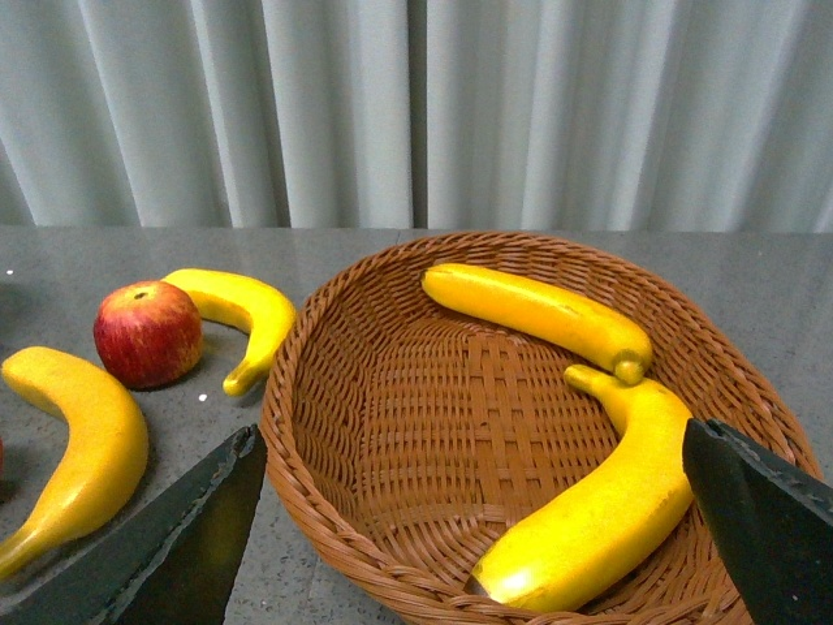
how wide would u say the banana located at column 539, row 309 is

1.5 inches

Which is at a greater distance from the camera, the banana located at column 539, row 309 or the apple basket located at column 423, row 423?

the banana

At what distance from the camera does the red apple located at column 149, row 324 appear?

13.6 inches

